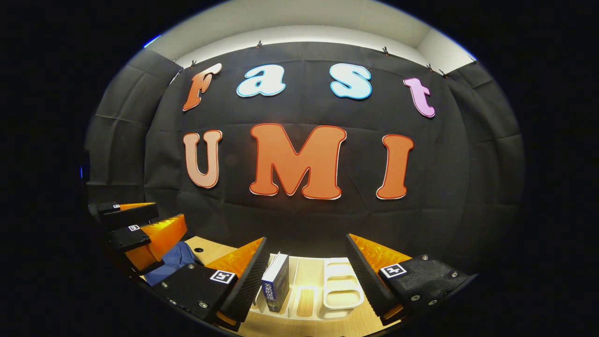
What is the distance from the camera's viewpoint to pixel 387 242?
571 mm

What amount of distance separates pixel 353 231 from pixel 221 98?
95.1 cm

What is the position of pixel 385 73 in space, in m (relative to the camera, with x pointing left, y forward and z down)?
(-0.460, 0.540, -0.600)

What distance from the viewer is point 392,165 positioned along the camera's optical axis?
0.53 metres

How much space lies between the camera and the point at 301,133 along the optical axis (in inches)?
21.95

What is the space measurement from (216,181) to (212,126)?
29.3 centimetres

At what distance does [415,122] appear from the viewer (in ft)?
1.72

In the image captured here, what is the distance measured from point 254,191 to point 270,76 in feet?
2.04

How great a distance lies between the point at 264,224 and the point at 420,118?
3.109 feet

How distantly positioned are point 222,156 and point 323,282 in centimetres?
65.6

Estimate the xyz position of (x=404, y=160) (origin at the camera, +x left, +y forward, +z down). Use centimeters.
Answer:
(-44.3, 52.9, -5.4)

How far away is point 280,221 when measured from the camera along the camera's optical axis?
1.985 feet

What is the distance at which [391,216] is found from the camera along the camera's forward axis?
21.84 inches

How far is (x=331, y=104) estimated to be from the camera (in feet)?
1.82

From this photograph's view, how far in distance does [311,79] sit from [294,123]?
0.28 metres

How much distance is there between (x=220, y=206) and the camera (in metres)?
0.63

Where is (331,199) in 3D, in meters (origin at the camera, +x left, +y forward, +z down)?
(-0.123, 0.569, 0.122)

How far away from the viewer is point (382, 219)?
0.56m
